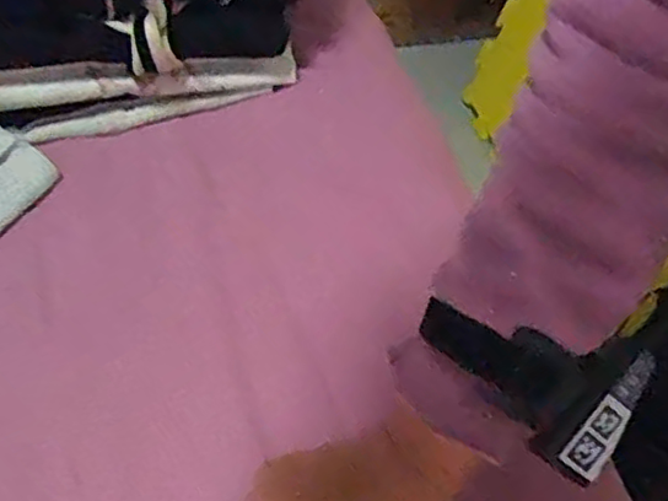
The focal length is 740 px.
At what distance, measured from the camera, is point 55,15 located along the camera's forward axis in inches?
19.40

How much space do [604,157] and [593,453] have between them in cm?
13.4

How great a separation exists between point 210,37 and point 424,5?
0.776 meters

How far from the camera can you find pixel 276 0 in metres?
0.557

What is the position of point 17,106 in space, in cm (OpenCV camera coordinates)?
(-22.8, -10.4, 53.2)

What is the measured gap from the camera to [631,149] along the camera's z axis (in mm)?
311

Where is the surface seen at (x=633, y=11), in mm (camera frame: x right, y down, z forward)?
(110, -88, 297)

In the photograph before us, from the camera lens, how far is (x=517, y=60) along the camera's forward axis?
1275mm

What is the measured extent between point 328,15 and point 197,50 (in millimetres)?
110

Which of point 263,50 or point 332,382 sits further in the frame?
point 332,382

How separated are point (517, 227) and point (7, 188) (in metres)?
0.354

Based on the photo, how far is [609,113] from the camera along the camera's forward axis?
0.308 metres

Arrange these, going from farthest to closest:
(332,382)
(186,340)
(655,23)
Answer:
(332,382) → (186,340) → (655,23)

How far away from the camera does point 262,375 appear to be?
70.5 cm

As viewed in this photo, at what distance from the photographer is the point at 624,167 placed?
12.32 inches

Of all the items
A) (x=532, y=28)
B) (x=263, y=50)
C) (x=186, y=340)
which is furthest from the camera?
(x=532, y=28)

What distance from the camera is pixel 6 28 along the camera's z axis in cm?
49.2

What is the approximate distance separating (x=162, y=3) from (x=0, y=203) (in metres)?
0.174

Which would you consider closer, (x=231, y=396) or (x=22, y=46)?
(x=22, y=46)

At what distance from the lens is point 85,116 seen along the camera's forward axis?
556mm

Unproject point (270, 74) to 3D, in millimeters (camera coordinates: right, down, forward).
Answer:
(-51, -137, 597)

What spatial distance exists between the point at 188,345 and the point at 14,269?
172 millimetres

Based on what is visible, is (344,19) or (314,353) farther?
(314,353)
